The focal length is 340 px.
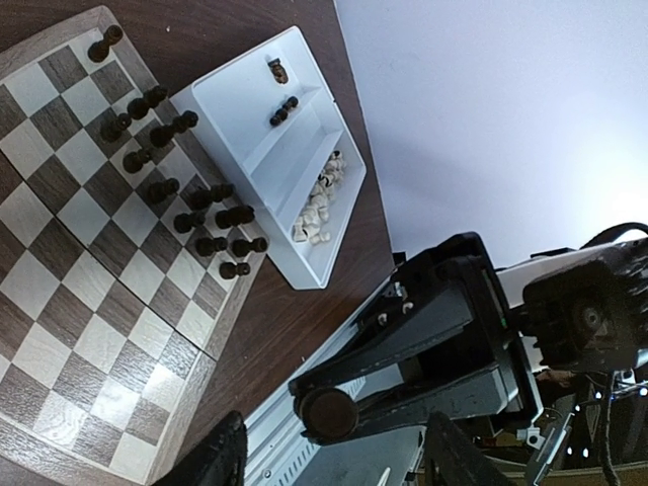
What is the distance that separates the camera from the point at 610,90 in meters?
0.519

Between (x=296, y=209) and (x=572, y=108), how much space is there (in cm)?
64.4

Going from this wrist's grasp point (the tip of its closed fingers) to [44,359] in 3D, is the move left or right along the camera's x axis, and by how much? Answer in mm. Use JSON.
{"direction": "left", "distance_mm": 174}

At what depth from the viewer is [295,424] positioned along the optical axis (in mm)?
387

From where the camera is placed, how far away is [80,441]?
0.153m

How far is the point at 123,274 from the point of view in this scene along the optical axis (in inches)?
8.06

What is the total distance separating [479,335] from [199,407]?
0.831ft

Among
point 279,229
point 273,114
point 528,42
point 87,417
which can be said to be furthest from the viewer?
point 528,42

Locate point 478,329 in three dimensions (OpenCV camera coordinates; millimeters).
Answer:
(62, 33, 136)

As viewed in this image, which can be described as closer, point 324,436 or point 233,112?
point 324,436

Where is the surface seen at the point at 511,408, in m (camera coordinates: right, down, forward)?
(0.085, 0.074, 0.136)

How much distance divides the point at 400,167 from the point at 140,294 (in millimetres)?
684

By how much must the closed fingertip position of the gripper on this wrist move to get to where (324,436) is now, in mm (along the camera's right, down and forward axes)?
(-5, 12, 16)

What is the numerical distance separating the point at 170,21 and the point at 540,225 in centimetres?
77.3

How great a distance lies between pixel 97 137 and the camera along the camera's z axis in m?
0.191

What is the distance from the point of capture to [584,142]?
580mm

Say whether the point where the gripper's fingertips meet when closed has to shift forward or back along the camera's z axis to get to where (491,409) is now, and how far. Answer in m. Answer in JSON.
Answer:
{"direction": "forward", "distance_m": 0.028}

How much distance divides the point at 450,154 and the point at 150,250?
679 millimetres

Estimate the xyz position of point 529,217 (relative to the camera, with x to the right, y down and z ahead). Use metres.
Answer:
(0.439, -0.081, 0.681)

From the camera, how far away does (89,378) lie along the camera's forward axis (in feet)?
0.559

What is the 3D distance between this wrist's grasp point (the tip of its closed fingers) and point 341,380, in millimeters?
27

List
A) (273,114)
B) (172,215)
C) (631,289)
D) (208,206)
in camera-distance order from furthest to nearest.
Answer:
1. (273,114)
2. (208,206)
3. (172,215)
4. (631,289)

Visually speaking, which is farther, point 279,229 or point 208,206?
point 279,229

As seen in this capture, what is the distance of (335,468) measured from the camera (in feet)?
1.489

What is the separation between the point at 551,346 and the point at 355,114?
2.204ft

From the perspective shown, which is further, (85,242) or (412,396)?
(85,242)

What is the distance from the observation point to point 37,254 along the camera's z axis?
15.1 cm
